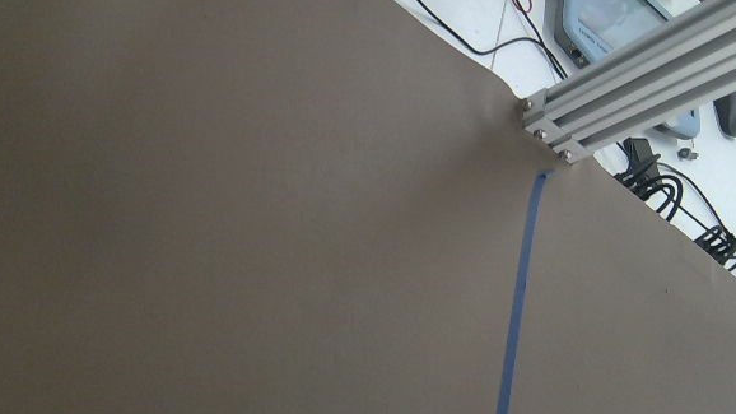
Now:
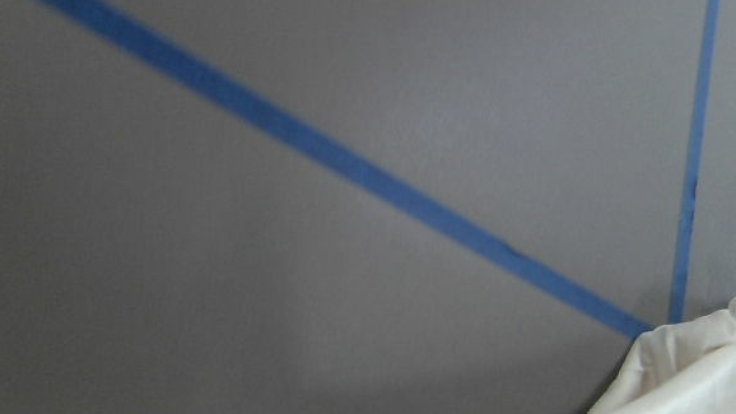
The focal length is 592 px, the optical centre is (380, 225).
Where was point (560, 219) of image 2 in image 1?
out of view
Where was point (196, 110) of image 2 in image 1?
out of view
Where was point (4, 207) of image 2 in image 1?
out of view
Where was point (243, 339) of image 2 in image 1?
out of view
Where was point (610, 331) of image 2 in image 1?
out of view
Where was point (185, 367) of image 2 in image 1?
out of view
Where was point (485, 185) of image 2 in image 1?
out of view
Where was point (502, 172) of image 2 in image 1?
out of view
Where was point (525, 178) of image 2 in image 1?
out of view
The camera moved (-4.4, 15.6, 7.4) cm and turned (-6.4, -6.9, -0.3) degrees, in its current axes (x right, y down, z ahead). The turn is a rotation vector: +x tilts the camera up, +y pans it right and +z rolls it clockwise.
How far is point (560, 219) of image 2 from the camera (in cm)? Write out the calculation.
In image 1: out of view, so can't triangulate
Depth ~ 23.8 cm
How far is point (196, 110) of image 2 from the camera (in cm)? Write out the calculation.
In image 1: out of view, so can't triangulate
Depth ~ 17.9 cm
